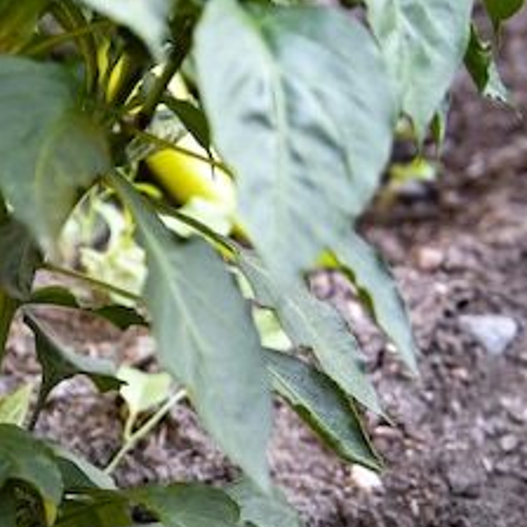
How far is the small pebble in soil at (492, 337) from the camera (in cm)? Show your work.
Opposite edges: (460, 325), (518, 325)
Real span: about 2.3 cm
Apparent span = 518 - 460 = 58 px
Focal length: about 2850 px
Distance = focal length * real span / apparent span = 2850 * 2.3 / 58 = 113.0 cm
